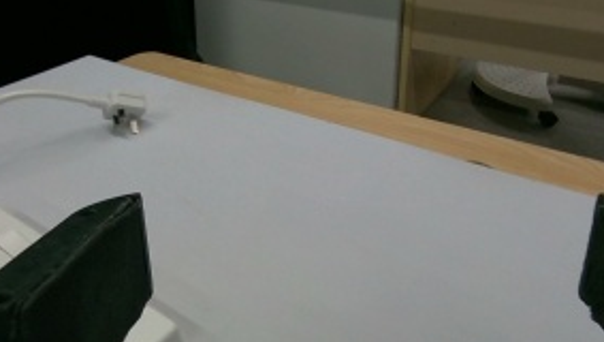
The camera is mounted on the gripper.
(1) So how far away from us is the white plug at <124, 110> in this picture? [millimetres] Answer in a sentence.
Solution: The distance from the camera to the white plug at <124, 110> is 465 mm.
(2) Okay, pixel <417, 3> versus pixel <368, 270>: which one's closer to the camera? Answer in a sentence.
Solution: Depth-wise, of pixel <417, 3> and pixel <368, 270>, the nearer is pixel <368, 270>.
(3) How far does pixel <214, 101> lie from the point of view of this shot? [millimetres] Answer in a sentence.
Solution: Pixel <214, 101> has a depth from the camera of 530 mm.
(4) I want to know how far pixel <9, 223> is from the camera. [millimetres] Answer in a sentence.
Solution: From the look of it, pixel <9, 223> is 323 mm from the camera.
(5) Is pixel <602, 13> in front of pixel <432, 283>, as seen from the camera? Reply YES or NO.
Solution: NO
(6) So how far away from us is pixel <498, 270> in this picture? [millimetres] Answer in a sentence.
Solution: The photo places pixel <498, 270> at a depth of 297 mm.
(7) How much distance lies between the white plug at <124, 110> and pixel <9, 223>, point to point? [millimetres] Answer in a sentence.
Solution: In the real scene, the white plug at <124, 110> and pixel <9, 223> are separated by 174 mm, point to point.
